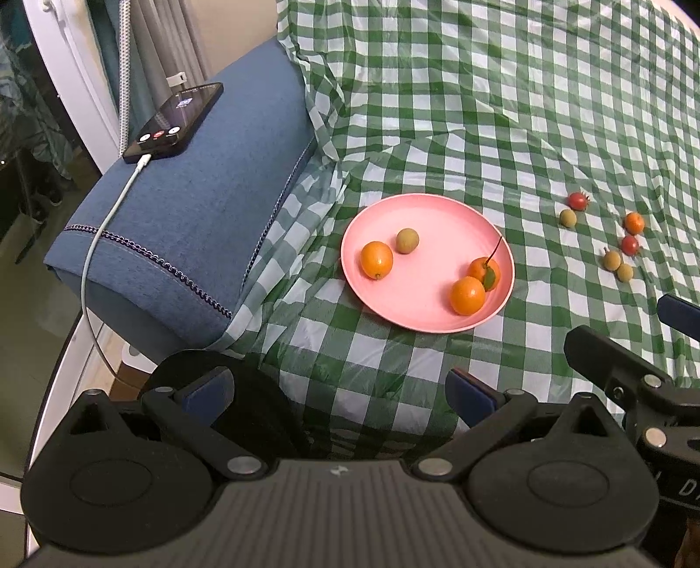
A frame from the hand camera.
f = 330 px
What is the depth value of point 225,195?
Approximately 0.282 m.
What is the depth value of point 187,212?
Approximately 0.249 m.
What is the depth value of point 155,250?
Approximately 0.222 m.
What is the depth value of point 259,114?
Approximately 0.340 m.
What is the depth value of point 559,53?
Approximately 0.410 m.
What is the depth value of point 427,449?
Approximately 0.276 m.
